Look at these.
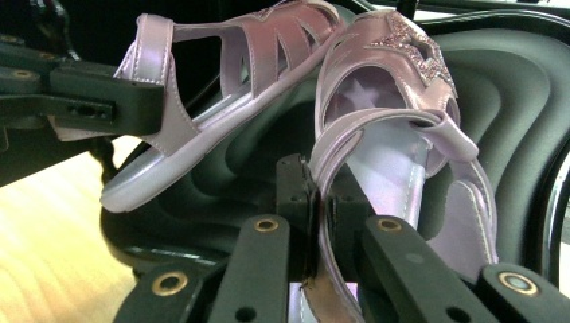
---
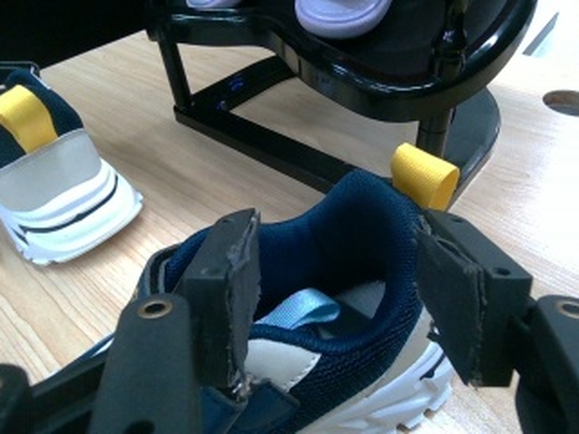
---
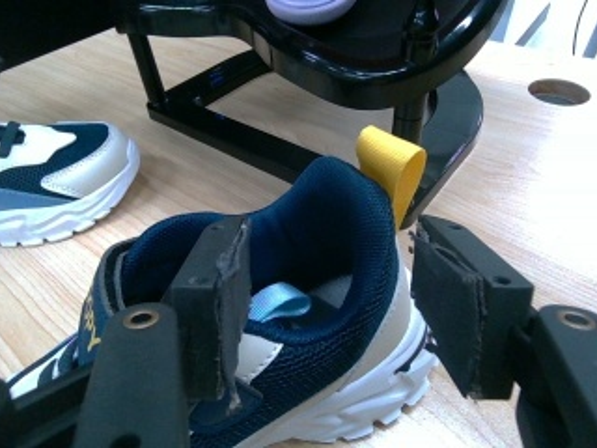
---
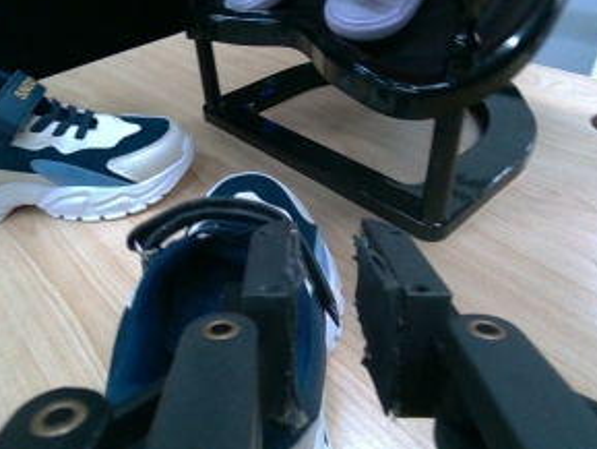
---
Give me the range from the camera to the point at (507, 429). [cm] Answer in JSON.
{"estimate_cm": 5.2}
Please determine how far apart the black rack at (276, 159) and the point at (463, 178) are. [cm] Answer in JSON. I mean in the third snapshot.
{"estimate_cm": 13.4}
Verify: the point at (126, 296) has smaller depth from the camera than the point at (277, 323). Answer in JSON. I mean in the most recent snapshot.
{"estimate": false}
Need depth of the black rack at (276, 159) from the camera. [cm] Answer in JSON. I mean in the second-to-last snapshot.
{"estimate_cm": 29.9}
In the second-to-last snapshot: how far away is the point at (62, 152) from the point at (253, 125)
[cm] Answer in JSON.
{"estimate_cm": 15.2}
